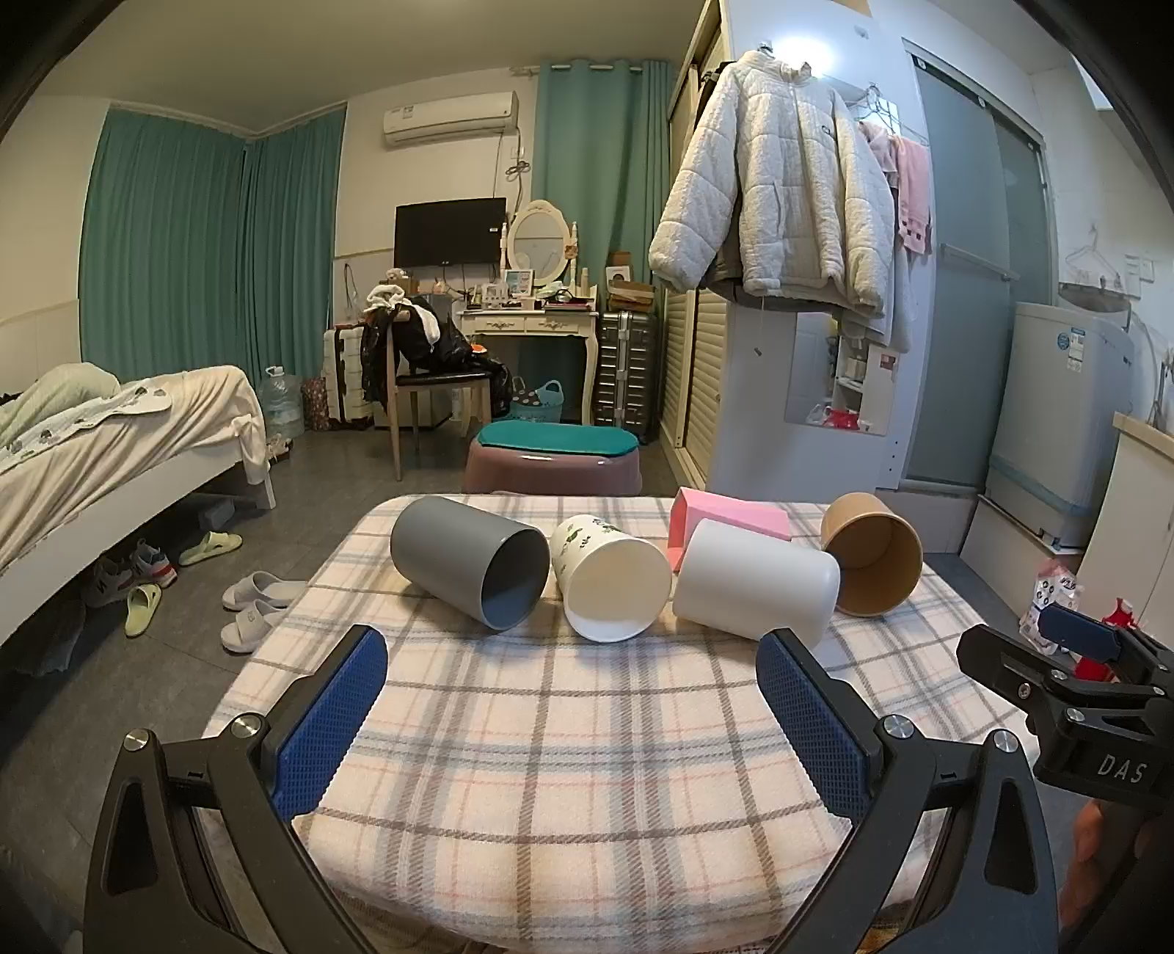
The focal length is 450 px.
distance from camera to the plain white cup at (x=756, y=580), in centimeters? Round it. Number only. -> 26
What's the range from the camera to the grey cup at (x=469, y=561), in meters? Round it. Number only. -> 0.27
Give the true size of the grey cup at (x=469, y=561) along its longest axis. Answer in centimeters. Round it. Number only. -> 12
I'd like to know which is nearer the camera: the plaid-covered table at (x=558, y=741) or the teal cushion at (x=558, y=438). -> plaid-covered table
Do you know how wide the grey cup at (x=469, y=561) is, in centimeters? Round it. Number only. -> 7
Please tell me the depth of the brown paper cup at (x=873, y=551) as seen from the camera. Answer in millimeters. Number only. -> 338
